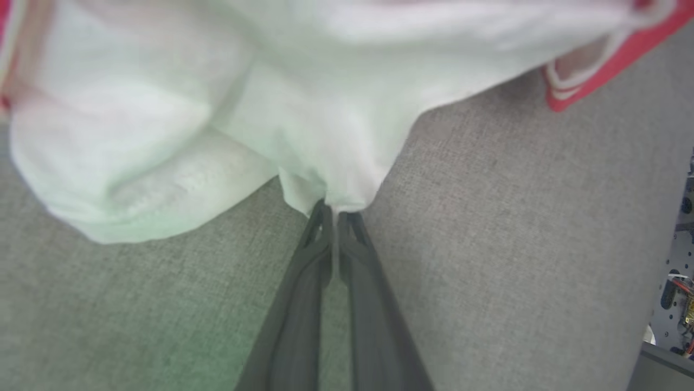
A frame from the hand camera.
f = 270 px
Looking through the camera, the point at column 60, row 288 is about eight centimetres away.
Of the point at column 608, row 376 and the point at column 151, row 291, the one in front from the camera's view is the point at column 151, row 291.
From the point at column 465, row 336 to the point at column 173, row 282 it is ten centimetres.
The range from the camera to the point at column 534, row 290 is ten centimetres.
The distance between the lens and the point at column 465, row 336 is nine centimetres.
The point at column 173, row 282 sits eight centimetres from the camera.
Measured point to point, the point at column 60, row 288 and the point at column 608, row 376 are twenty-one centimetres apart.
